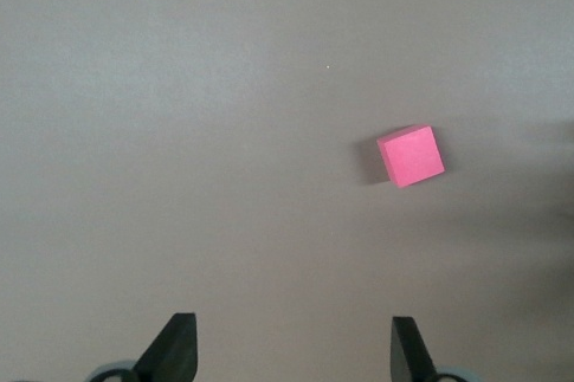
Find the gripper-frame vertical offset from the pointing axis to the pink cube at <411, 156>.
Up 5.5 centimetres
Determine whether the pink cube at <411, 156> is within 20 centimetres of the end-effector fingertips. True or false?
False
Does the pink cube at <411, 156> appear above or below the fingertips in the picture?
Above
